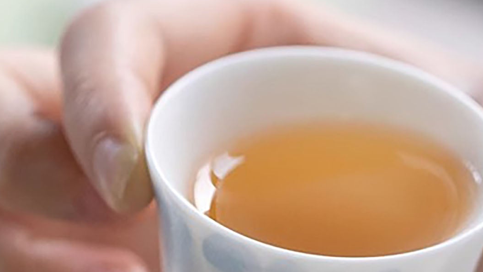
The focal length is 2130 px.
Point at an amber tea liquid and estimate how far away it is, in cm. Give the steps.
Pixel: (338, 189)
Edge pixels: (196, 183), (473, 194)
Size in the image = sqrt((473 - 196)^2 + (194 - 183)^2) = 277 px
True size: about 4.8 cm
Depth = focal length * true size / size in the image = 2130 * 4.8 / 277 = 36.9 cm
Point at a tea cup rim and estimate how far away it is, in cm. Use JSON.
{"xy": [347, 58], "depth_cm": 38.8}
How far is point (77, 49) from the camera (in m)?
0.41
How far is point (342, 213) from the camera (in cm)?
36.6
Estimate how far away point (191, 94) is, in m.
0.38
